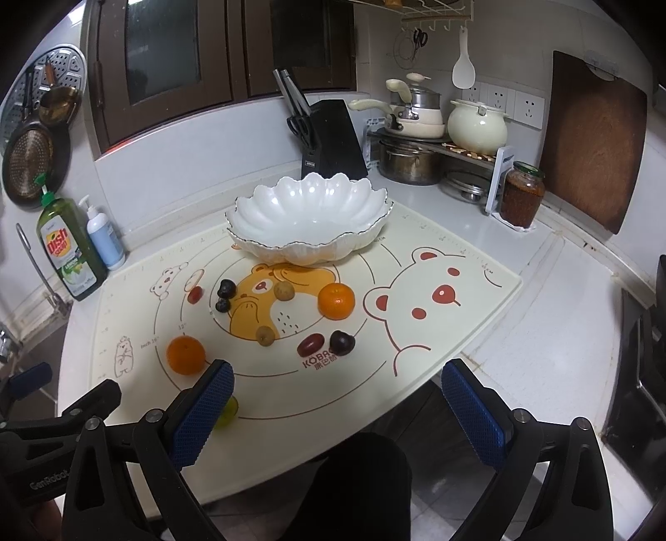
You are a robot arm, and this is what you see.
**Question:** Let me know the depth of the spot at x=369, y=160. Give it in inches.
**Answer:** about 28.1 in

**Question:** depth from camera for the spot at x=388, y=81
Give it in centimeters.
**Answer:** about 39.8 cm

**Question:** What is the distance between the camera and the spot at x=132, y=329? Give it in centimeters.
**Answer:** about 30.6 cm

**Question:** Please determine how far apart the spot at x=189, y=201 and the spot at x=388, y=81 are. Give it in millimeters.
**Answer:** about 532 mm

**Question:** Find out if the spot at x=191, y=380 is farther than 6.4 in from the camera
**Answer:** yes

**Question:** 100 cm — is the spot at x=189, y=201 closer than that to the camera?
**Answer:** yes

